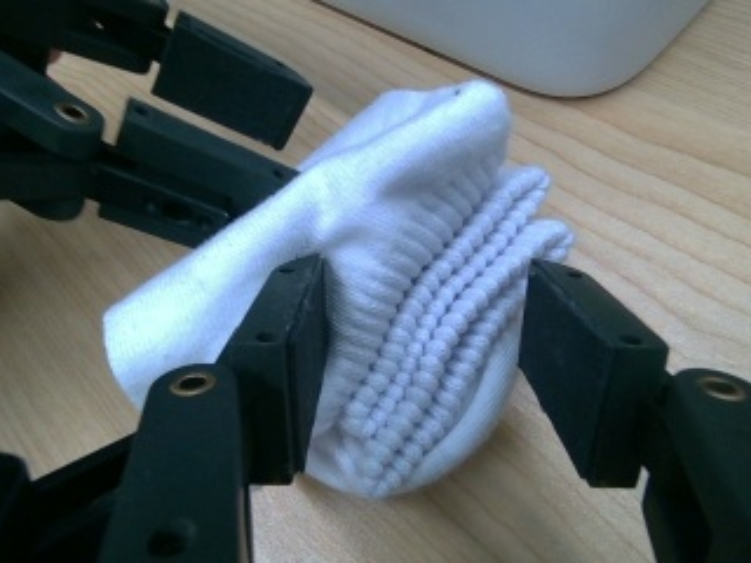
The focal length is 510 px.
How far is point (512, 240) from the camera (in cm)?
11.6
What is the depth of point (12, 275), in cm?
17.5
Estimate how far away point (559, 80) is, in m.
0.165
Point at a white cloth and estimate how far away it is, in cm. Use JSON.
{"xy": [407, 205], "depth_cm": 10.0}
